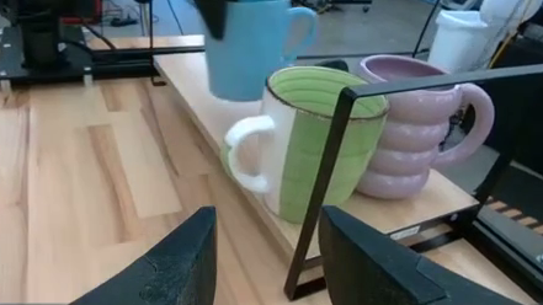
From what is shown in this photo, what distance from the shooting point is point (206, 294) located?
0.272 ft

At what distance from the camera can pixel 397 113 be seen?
0.311 m

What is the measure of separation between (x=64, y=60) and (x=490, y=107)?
1.748 ft

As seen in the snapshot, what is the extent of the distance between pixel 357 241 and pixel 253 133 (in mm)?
189

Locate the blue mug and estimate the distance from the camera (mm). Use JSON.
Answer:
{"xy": [250, 39], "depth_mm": 367}

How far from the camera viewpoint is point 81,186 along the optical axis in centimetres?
37.9

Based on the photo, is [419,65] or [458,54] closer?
[419,65]

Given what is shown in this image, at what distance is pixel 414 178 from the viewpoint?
35.0 cm

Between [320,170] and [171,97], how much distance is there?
372 mm

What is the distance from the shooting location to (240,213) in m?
0.384

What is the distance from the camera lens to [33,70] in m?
0.521

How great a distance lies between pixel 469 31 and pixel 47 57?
91.67 inches

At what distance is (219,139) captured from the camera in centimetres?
40.5

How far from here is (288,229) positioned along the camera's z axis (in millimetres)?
311

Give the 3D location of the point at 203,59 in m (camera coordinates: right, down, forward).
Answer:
(-0.101, -0.137, 0.580)

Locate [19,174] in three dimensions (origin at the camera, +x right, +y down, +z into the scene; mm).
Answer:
(-255, 22, 378)

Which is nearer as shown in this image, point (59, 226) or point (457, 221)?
point (59, 226)
